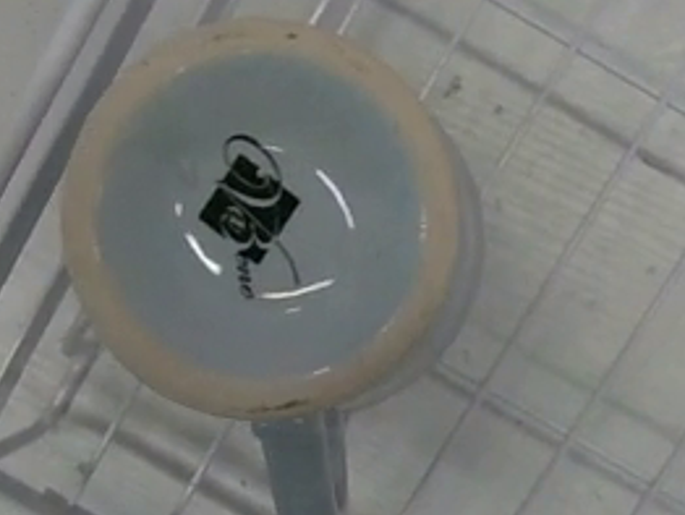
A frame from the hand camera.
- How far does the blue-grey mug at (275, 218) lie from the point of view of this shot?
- 176mm.
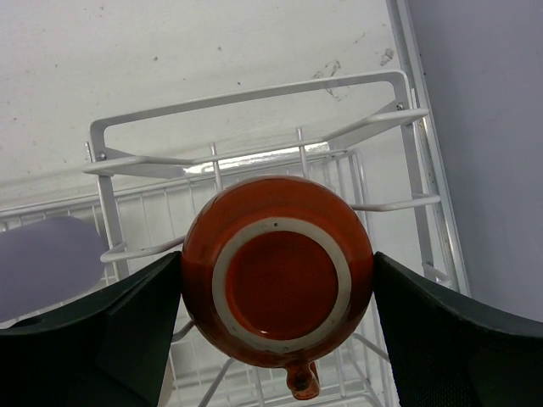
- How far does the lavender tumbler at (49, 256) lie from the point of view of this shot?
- 277mm.
